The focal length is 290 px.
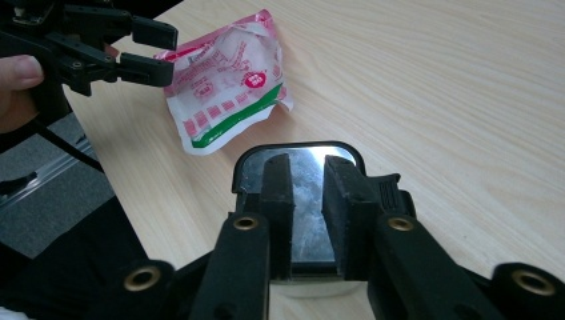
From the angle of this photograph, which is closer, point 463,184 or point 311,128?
point 463,184

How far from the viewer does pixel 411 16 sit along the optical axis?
1.123ft

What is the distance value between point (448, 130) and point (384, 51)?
0.394ft

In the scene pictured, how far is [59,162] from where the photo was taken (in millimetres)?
1235

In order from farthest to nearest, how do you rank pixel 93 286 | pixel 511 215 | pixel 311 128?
pixel 93 286, pixel 311 128, pixel 511 215

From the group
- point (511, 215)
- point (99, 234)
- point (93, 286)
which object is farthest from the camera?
point (99, 234)

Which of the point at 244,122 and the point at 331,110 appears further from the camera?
the point at 331,110

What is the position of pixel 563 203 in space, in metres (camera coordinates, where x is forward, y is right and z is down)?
(0.208, 0.204, 0.031)

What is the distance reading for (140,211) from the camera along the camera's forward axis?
275 mm

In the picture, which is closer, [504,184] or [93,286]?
[504,184]

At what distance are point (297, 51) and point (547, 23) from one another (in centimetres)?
25.9

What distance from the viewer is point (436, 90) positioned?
11.06 inches

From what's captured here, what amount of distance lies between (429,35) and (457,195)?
0.195 m

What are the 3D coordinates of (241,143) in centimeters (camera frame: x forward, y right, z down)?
(29.4, -4.0, -1.8)

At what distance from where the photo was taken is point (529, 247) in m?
0.198

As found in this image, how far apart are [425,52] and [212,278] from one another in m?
0.334

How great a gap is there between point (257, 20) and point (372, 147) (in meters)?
0.224

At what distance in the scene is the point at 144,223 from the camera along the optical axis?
26.7cm

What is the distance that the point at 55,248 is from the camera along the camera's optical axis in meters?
0.359

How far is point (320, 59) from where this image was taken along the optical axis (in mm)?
334

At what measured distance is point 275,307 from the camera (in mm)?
208

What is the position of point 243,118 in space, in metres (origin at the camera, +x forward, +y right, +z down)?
(0.226, -0.030, -0.033)

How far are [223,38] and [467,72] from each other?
0.253m
